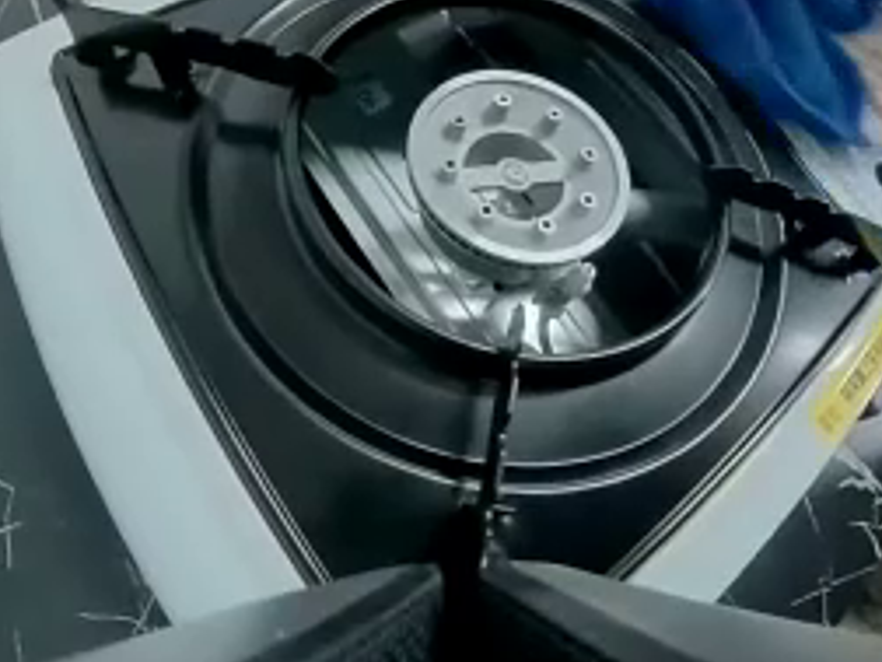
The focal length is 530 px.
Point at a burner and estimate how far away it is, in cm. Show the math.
Pixel: (505, 166)
Endpoints: (411, 127), (618, 230)
Size in the image = √((618 - 411)² + (230 - 127)²) = 231 px
Real size ≈ 6.7 cm
Depth = focal length × real size / size in the image = 530 × 6.7 / 231 = 15.4 cm
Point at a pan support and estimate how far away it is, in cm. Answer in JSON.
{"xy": [505, 443], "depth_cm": 13.1}
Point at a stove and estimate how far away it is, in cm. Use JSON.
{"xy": [236, 309], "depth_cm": 12.0}
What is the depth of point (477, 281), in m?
0.143
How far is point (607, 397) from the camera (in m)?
0.138
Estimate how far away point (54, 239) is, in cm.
11.7
